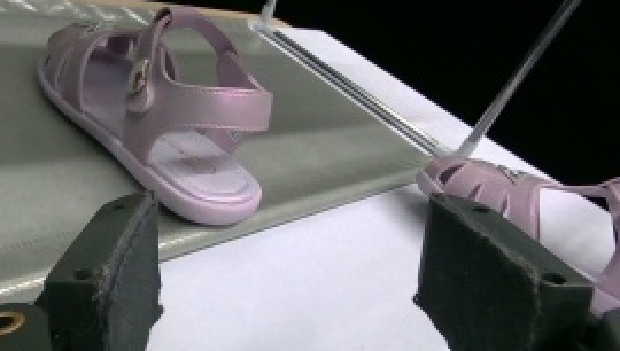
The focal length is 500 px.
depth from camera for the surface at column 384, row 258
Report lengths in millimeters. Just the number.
282
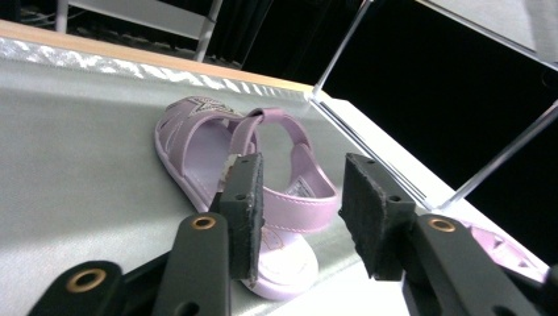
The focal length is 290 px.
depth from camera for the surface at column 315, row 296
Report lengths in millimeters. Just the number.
179
